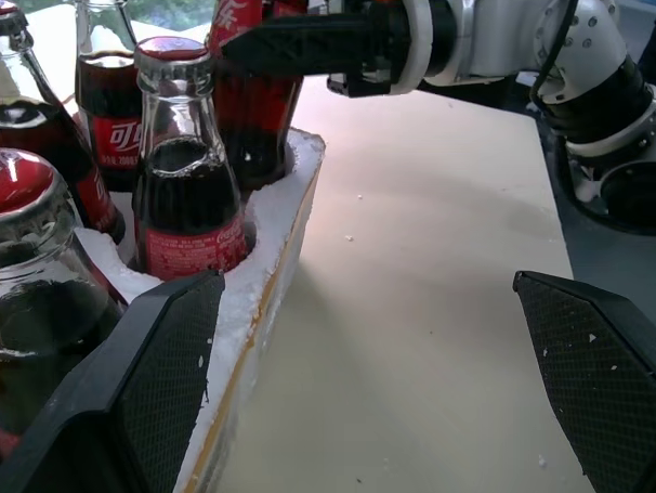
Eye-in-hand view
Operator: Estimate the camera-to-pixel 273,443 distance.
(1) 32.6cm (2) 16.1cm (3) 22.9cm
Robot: 3
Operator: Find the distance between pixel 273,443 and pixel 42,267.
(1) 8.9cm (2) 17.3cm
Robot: 2
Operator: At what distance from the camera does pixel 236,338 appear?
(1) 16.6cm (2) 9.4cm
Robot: 1
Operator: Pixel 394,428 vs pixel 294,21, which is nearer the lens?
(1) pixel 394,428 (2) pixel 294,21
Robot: 2
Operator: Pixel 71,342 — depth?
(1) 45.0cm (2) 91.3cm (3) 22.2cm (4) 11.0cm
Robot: 4
